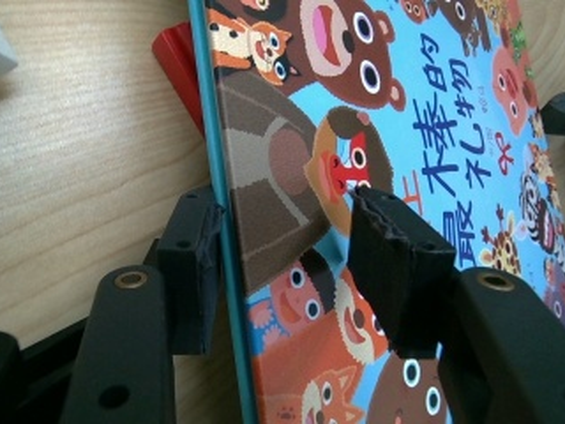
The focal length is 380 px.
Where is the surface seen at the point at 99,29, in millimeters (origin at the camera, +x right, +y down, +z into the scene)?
(-56, -56, 111)

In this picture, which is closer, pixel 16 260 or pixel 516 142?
pixel 16 260

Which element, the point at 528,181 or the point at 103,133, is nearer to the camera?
the point at 103,133

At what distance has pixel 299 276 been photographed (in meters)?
0.10

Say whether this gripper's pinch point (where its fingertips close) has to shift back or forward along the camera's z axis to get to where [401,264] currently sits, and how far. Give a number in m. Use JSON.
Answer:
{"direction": "back", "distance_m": 0.035}

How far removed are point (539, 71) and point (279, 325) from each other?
305 millimetres

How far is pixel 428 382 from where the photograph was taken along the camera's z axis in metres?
0.14

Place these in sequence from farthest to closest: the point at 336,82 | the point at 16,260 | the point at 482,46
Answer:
the point at 482,46
the point at 336,82
the point at 16,260

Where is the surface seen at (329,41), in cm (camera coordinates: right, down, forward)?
(1.5, -5.5, 12.5)

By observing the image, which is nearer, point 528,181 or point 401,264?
point 401,264

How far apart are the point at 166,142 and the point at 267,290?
0.202 ft

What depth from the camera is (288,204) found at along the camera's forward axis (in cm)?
9.9

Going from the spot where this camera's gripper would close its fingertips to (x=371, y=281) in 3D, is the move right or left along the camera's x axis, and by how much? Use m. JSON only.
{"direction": "right", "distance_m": 0.021}

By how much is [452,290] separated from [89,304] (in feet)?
0.30

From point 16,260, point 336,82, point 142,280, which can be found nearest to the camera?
point 142,280

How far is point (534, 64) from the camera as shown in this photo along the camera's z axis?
29.0cm

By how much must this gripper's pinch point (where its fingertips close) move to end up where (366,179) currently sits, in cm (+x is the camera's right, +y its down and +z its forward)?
(2.8, -1.8, 1.4)

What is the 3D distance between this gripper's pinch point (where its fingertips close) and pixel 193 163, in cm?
3.9

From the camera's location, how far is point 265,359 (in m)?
0.09

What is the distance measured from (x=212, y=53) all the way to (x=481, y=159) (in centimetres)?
15.5

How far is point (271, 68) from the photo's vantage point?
0.10 m

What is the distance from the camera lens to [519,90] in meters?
0.24

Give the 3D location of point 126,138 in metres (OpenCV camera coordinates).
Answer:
(-0.048, -0.022, 0.113)

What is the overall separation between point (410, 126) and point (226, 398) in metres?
0.12

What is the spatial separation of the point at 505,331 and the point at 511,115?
20.6 cm

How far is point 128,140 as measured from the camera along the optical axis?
0.372ft

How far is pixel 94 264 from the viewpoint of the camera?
0.343ft
